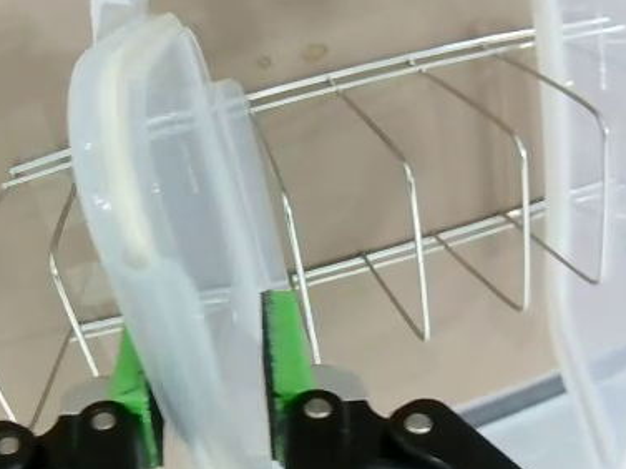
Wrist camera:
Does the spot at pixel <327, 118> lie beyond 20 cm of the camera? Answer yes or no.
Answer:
Yes.
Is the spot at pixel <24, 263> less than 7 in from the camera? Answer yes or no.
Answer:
No.
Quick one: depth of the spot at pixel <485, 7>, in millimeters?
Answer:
About 259 mm.
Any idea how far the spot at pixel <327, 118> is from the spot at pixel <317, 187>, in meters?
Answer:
About 0.032 m.
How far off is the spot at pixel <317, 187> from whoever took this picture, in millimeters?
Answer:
About 279 mm.
